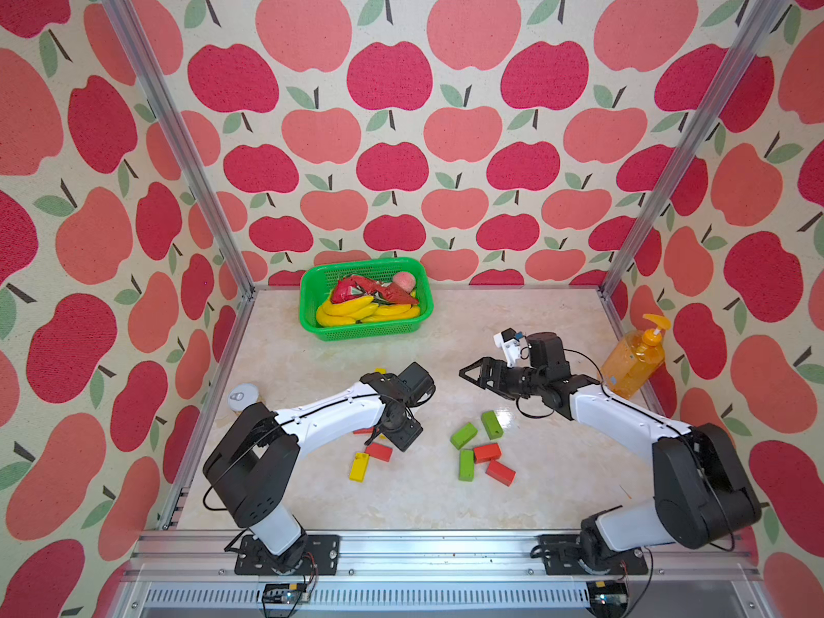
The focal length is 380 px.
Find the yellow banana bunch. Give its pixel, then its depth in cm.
(345, 312), 107.3 cm
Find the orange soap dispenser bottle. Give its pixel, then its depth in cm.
(630, 364), 87.3 cm
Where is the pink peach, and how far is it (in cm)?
(407, 280), 116.0 cm
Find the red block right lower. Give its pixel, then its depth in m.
(498, 472), 0.846 m
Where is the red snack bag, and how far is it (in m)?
(351, 287), 1.109 m
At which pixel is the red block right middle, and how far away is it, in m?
(491, 451), 0.879 m
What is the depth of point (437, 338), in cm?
111.1
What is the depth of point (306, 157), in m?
0.94
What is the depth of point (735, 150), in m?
0.79
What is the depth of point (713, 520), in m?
0.43
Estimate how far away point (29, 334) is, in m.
0.54
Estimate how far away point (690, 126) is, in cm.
87.4
